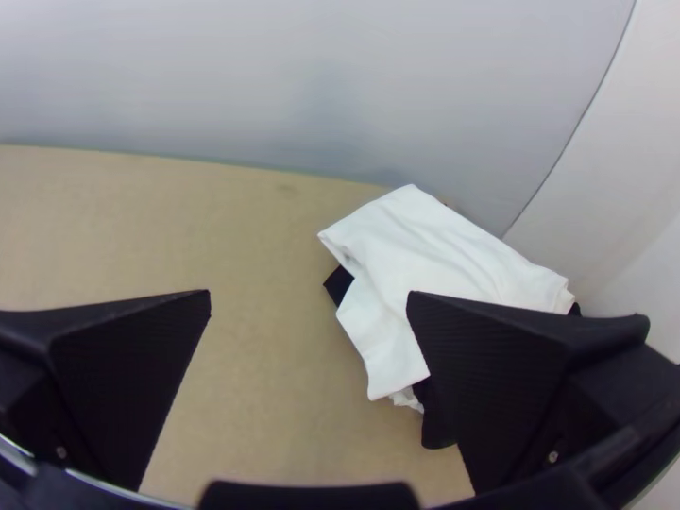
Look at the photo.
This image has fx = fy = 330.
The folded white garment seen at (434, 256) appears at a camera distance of 360 mm.
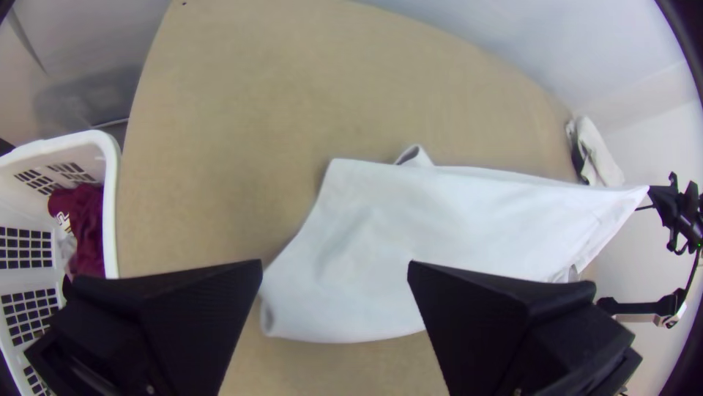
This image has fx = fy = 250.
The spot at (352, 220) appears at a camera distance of 251 mm.
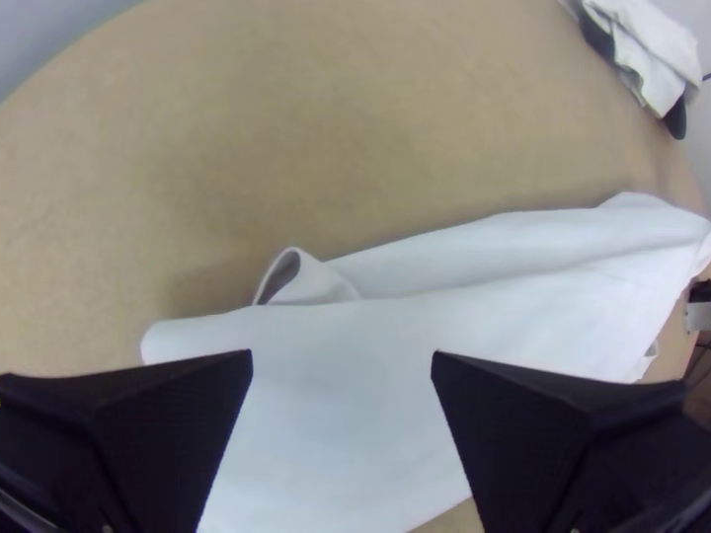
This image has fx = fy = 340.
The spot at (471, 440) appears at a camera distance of 84 mm.
